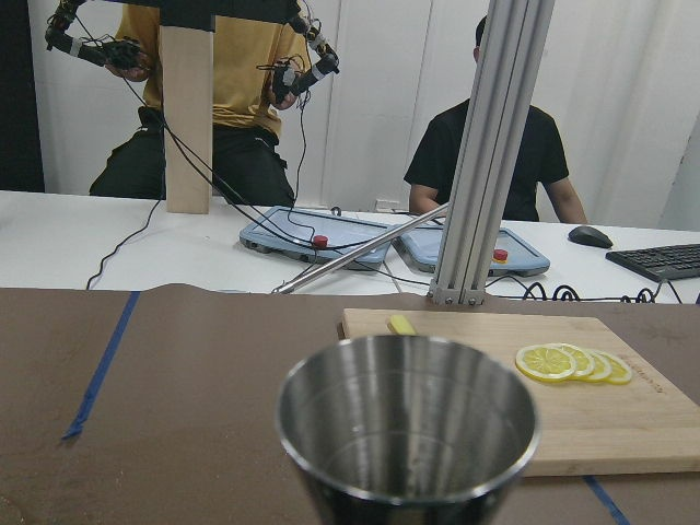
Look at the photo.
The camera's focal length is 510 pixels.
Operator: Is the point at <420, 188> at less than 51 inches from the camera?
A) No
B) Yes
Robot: A
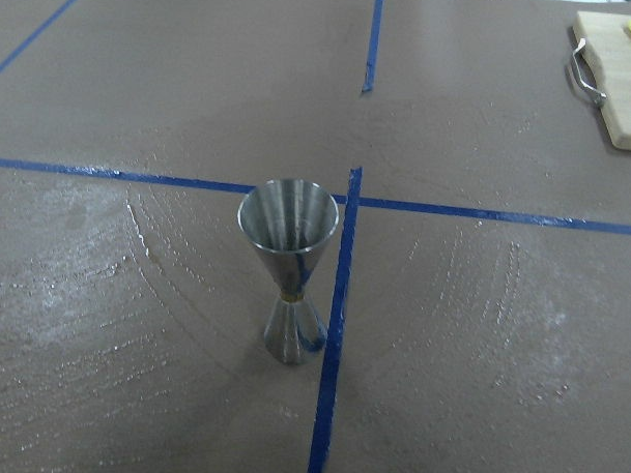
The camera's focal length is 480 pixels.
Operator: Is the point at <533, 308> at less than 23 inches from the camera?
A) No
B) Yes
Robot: B
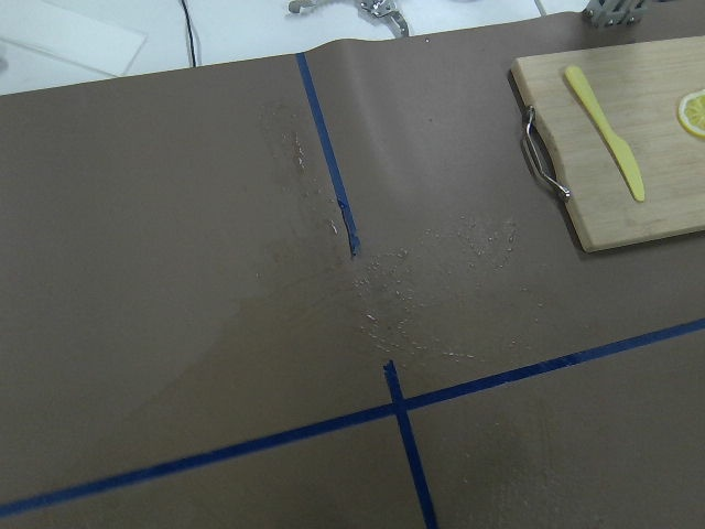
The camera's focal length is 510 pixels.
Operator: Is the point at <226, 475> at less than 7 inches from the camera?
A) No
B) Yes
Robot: A
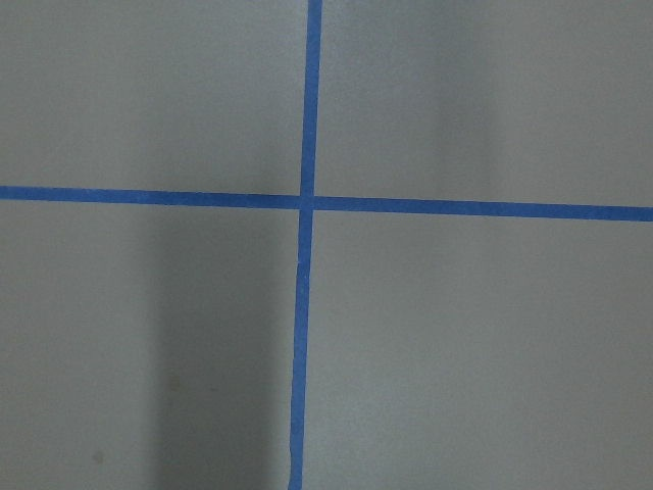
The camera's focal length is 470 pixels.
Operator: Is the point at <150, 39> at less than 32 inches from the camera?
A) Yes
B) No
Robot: A
